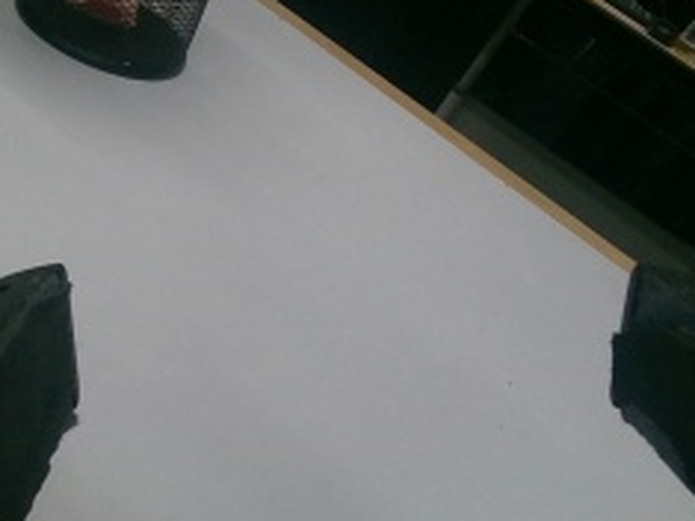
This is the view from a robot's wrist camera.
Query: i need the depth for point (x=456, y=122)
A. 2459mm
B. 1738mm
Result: B. 1738mm
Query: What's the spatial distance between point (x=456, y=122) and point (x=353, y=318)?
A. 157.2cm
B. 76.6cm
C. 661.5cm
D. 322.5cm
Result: A. 157.2cm
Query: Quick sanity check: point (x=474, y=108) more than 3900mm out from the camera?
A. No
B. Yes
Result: A. No
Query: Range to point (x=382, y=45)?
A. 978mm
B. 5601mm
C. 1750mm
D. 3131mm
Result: C. 1750mm
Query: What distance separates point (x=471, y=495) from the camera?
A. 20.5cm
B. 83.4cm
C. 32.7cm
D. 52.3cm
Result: A. 20.5cm
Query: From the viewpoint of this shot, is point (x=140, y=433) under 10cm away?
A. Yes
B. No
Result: B. No
